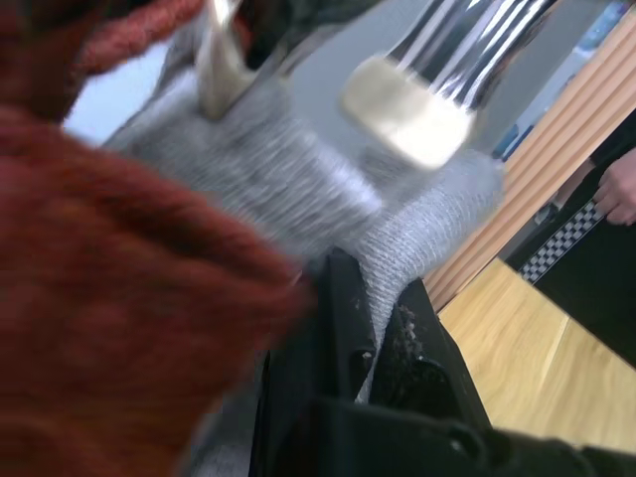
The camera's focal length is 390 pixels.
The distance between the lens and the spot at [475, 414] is 6cm.
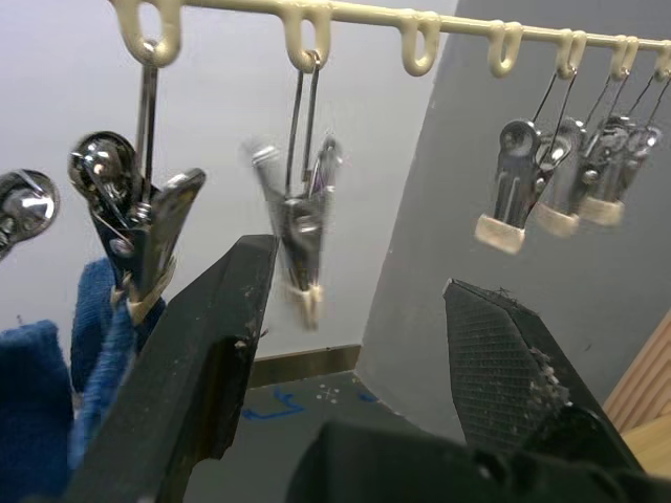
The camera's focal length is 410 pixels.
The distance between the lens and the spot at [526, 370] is 7cm.
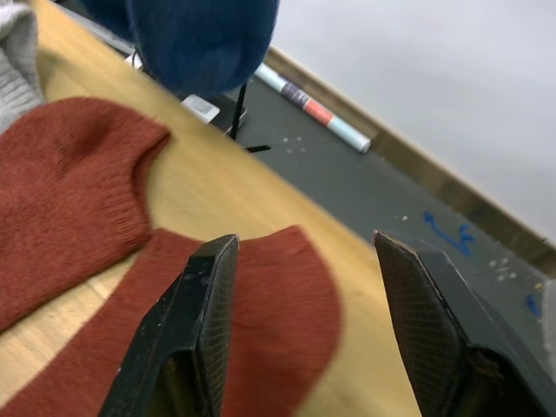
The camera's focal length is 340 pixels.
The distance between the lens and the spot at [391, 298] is 9cm.
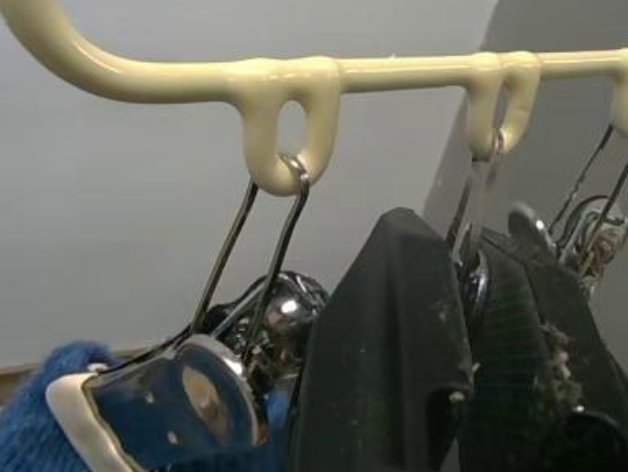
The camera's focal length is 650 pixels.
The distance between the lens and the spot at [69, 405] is 10cm.
